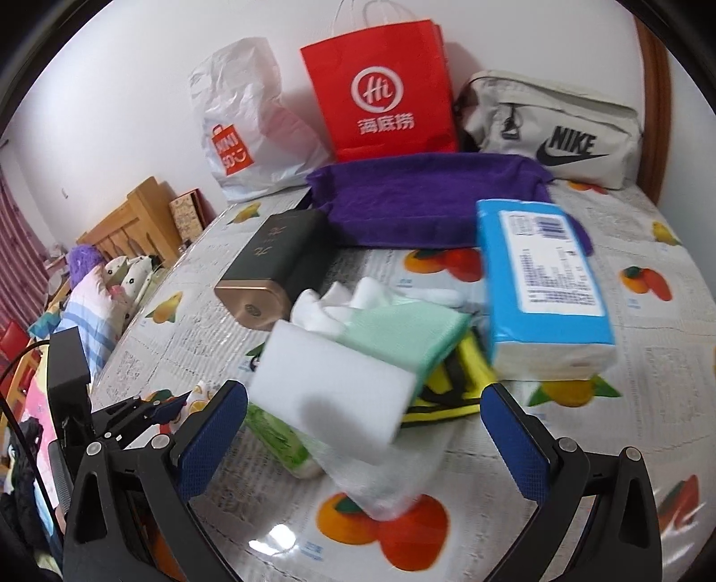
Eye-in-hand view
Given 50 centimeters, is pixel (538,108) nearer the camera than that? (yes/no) Yes
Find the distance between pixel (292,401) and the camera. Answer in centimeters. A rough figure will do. 13
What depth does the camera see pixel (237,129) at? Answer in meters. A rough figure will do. 0.37
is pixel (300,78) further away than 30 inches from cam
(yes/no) No
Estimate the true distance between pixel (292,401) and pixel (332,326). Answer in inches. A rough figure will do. 2
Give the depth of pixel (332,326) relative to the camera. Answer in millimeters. 169
